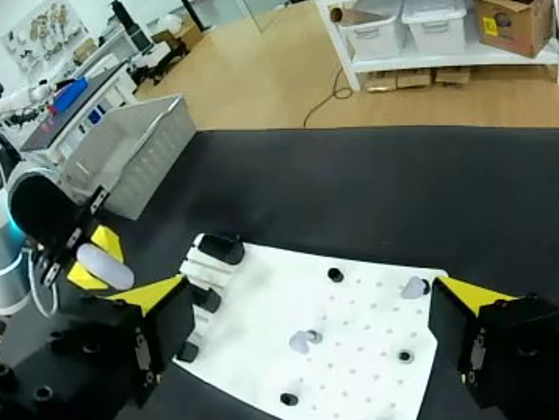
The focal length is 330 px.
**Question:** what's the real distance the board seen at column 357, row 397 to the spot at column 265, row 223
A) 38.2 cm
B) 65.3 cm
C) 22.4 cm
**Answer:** C

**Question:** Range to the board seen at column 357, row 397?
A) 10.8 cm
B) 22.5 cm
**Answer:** B

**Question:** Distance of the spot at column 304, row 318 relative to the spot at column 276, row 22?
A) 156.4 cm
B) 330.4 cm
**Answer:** B

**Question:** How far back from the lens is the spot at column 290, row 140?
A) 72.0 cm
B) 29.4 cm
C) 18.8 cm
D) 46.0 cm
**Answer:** D

